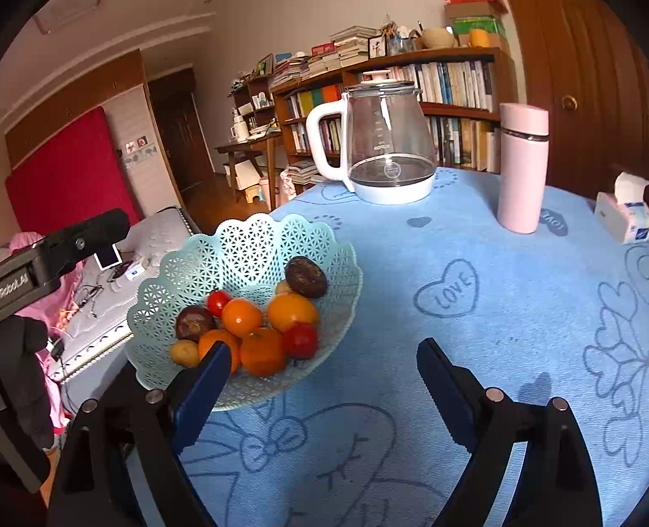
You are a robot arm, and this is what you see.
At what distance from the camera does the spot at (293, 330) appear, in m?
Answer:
0.178 meters.
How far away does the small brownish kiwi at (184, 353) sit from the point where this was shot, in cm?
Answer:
17.8 centimeters.
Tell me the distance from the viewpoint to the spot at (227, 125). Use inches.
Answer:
134.8 inches.
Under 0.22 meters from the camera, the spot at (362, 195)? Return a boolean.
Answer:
False
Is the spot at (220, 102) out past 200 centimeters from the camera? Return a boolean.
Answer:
True
